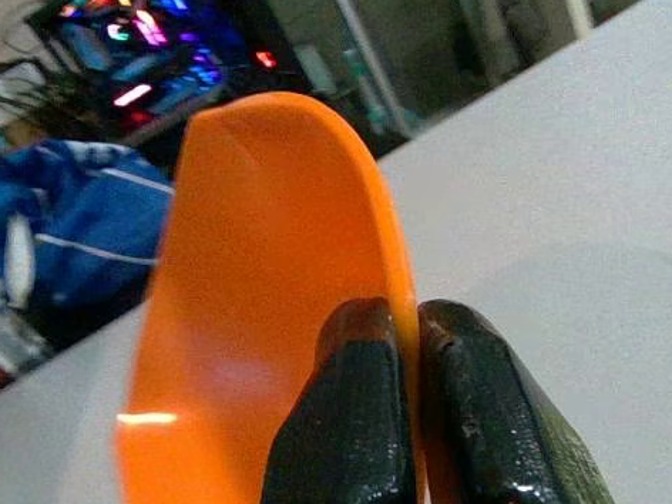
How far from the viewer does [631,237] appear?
33.7 centimetres

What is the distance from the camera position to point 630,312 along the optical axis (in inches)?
11.32

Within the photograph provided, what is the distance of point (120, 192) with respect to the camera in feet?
2.647

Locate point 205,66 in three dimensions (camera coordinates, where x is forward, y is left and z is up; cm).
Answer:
(117.1, 25.8, 36.8)

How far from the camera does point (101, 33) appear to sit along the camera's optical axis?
45.16 inches

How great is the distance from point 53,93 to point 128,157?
17.73 inches

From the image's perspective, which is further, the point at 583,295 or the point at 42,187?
the point at 42,187

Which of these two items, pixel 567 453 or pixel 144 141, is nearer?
pixel 567 453

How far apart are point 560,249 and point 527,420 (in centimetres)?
32.3

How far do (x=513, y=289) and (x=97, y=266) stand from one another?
2.002 ft

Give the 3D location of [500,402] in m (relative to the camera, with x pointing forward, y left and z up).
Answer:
(0.065, -0.019, -0.017)

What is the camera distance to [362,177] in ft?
0.337

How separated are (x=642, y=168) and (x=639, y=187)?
0.025 meters

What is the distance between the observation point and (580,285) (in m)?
0.325

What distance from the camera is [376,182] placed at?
10.1 cm

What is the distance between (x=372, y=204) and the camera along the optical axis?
0.325 feet

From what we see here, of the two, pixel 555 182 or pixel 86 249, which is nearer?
pixel 555 182

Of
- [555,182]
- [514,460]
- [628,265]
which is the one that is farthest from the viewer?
[555,182]

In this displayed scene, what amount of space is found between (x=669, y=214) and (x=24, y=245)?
0.743 meters

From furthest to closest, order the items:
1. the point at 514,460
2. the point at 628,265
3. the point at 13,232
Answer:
the point at 13,232, the point at 628,265, the point at 514,460

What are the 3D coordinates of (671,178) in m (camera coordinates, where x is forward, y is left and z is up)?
(0.363, -0.215, 0.047)

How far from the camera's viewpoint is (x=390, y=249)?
94 millimetres

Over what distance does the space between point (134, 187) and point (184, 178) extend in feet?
2.203
